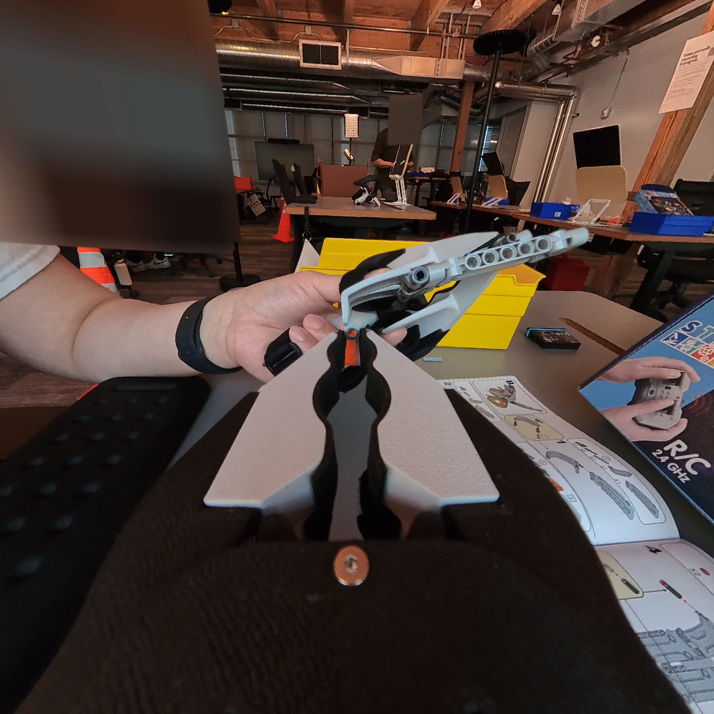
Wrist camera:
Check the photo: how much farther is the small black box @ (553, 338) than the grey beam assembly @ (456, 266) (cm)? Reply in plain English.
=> The additional distance from the camera to the small black box @ (553, 338), beyond the grey beam assembly @ (456, 266), is 25.1cm.
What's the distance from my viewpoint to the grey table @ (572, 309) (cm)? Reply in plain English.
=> The z-distance from the camera to the grey table @ (572, 309) is 55.0cm.
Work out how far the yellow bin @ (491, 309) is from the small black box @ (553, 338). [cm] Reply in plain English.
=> The actual distance between the yellow bin @ (491, 309) and the small black box @ (553, 338) is close to 12.3cm.
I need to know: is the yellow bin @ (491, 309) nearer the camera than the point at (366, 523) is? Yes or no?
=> No
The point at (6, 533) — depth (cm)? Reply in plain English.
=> The picture puts the point at (6, 533) at a depth of 15.4cm.
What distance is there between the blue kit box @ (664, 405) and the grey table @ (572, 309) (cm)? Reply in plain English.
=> The straight-line distance between the blue kit box @ (664, 405) and the grey table @ (572, 309) is 40.8cm.
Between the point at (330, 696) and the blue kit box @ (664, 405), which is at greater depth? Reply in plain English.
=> When the point at (330, 696) and the blue kit box @ (664, 405) are compared by camera distance, the farther is the blue kit box @ (664, 405).
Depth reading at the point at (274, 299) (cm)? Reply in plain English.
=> The point at (274, 299) appears at a camera distance of 21.9cm.
